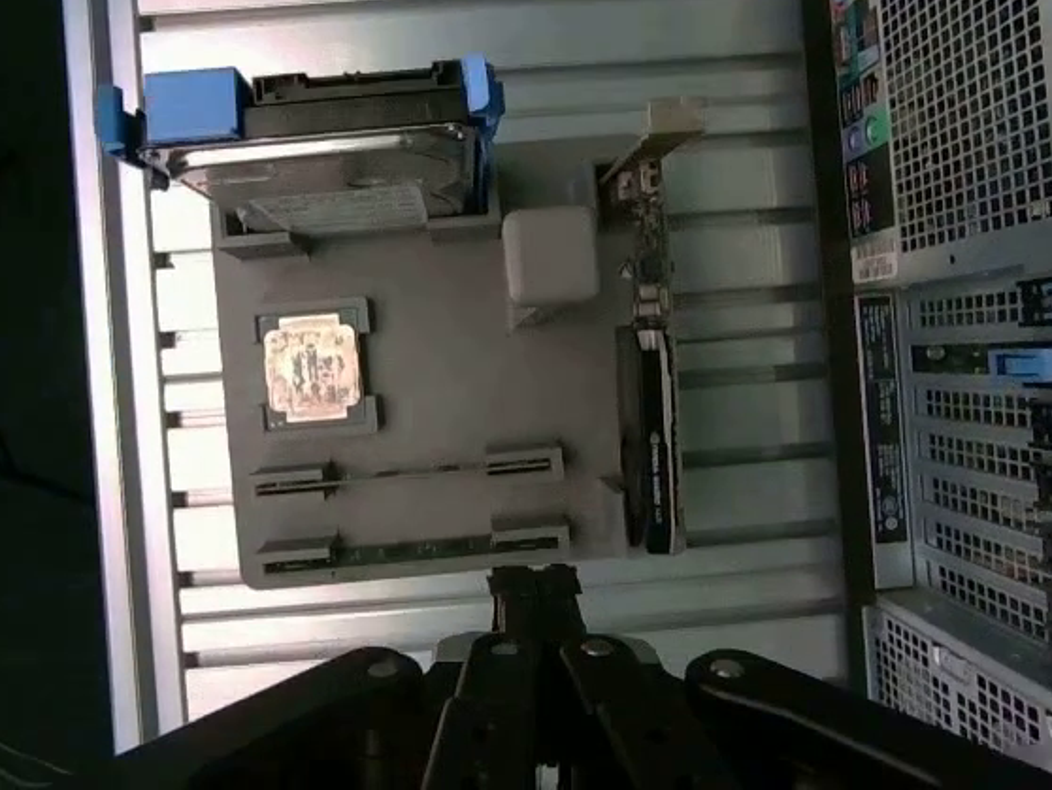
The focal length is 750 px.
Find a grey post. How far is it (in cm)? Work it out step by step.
Location: (551, 253)
Edge pixels: (547, 209), (554, 310)
Size in pixels = sqrt((554 - 547)^2 + (310 - 209)^2) = 101 px
Real size ≈ 3.1 cm
Distance from the camera = focal length * real size / size in pixels = 750 * 3.1 / 101 = 23.0 cm
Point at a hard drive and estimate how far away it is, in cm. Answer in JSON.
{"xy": [330, 157], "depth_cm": 22.6}
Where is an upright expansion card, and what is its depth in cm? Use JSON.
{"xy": [653, 432], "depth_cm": 29.0}
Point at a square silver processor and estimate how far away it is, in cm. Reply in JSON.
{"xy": [315, 366], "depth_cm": 34.9}
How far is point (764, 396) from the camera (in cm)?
37.3
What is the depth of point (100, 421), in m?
0.37
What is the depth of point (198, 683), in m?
0.37
